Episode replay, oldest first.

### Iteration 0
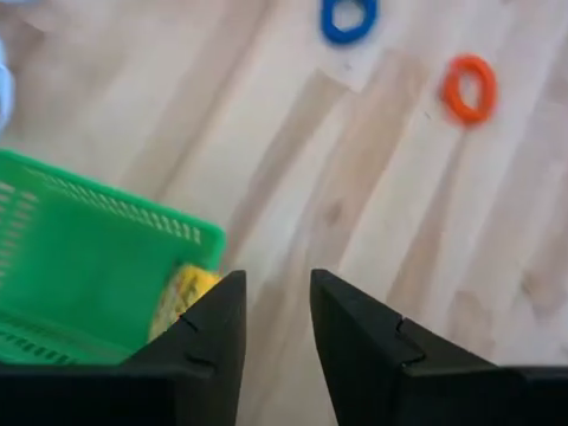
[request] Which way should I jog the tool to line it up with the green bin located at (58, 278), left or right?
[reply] left

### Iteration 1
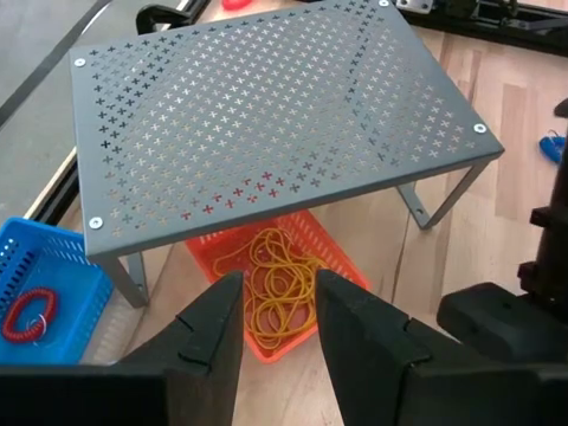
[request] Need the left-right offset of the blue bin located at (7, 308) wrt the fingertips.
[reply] left: 239 millimetres
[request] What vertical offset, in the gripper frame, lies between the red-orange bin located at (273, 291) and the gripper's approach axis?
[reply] down: 136 millimetres
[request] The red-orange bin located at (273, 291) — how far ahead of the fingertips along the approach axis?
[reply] 222 millimetres
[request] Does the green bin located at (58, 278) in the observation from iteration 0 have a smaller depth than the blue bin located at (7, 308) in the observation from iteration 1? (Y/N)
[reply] Y
